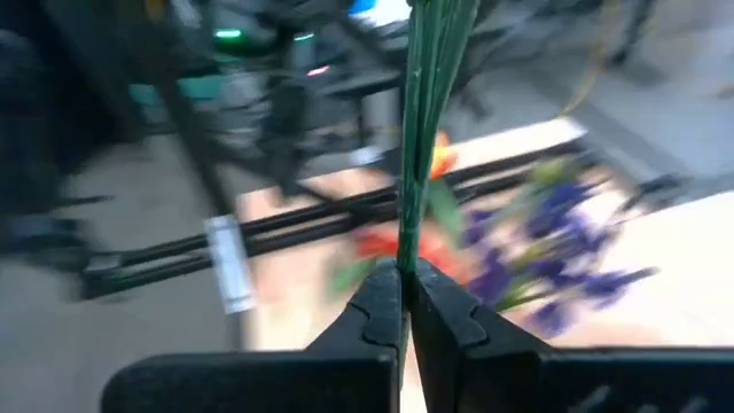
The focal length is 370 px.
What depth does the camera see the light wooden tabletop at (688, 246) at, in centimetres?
~60.7 cm
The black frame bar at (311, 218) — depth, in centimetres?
~70.3 cm
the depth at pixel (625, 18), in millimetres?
~3390 mm
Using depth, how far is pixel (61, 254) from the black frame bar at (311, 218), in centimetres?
~38.4 cm
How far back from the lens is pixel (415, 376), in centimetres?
~48.8 cm
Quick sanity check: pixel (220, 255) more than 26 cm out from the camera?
yes
